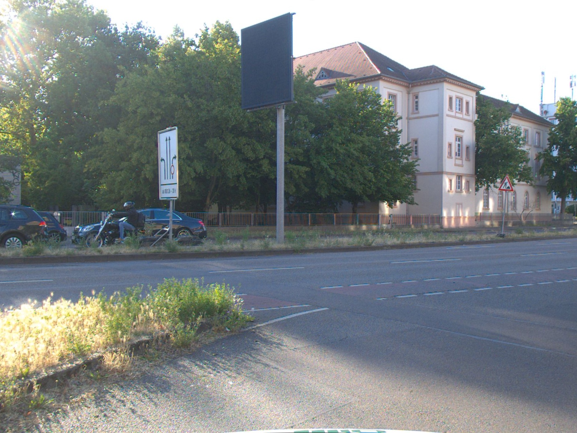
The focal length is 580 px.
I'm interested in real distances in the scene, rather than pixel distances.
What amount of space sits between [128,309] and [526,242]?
23.2m

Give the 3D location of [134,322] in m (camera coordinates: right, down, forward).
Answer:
(-1.72, 1.13, 6.61)

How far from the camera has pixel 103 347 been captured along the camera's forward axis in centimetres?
587

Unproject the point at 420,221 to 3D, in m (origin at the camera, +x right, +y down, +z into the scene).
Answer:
(12.11, 0.43, 53.12)

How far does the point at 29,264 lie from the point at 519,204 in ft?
220

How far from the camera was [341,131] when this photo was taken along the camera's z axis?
126ft

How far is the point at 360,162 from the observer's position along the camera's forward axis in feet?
137

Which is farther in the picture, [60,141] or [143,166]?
[60,141]

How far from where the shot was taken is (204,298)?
7.67m

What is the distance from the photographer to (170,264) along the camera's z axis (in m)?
15.2

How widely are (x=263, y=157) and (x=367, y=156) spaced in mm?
7211

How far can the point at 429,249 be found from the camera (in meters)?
21.1

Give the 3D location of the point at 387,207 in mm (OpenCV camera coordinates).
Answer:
(8859, -759, 51934)

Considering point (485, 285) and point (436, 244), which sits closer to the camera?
point (485, 285)

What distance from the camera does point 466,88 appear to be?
5408 cm

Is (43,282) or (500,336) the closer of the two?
(500,336)

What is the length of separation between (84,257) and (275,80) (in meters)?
8.07

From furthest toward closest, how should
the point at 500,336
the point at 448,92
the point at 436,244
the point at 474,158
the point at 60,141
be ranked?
the point at 474,158 > the point at 448,92 > the point at 60,141 > the point at 436,244 > the point at 500,336

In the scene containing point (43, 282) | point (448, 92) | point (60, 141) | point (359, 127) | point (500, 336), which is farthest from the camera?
point (448, 92)

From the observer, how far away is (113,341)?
604 centimetres

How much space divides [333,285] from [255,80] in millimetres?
10218

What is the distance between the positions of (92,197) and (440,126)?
29897 mm

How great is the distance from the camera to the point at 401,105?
53.4 meters
